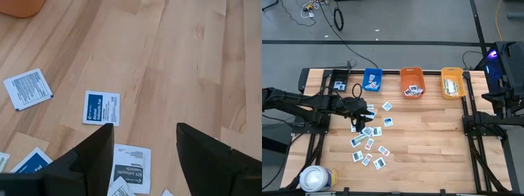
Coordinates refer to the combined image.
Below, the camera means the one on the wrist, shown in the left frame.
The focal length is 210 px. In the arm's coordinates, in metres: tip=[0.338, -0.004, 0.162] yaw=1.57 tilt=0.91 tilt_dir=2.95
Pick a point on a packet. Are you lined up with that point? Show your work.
Packet: pixel (102, 107)
Where the gripper would land if it went straight down: (104, 181)
Offset right in the image ≈ -0.009 m
Offset up in the image ≈ 0.096 m
Image right, in the arm's axes = (cos(yaw), sin(yaw)) = (cos(1.57), sin(1.57)) = (0.001, 1.000)
Image up, in the arm's axes = (-sin(yaw), cos(yaw)) = (-1.000, 0.001)
Move = offset right × image right + offset up × image up = -0.009 × (0.001, 1.000) + 0.096 × (-1.000, 0.001) = (-0.096, -0.009) m
Target = tip + move = (0.338, -0.004) + (-0.096, -0.009) = (0.242, -0.013) m
Length of the move = √((-0.096)² + (-0.009)²) = 0.096 m
Lined up (within 0.02 m)? 0.096 ≥ 0.02, so no
